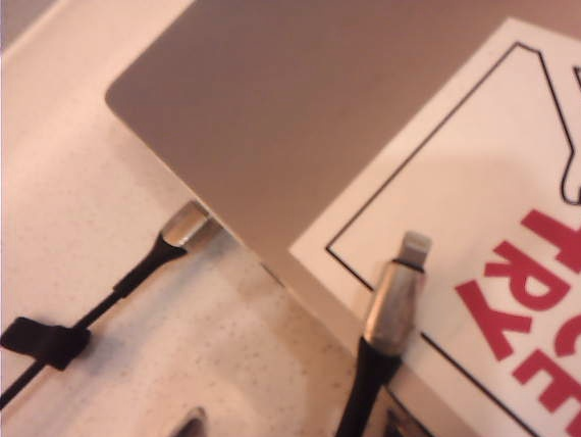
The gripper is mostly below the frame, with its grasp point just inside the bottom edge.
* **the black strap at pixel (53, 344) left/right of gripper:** left
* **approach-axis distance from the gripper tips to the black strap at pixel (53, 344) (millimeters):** 55
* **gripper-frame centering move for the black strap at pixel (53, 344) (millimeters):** left by 85 and down by 25
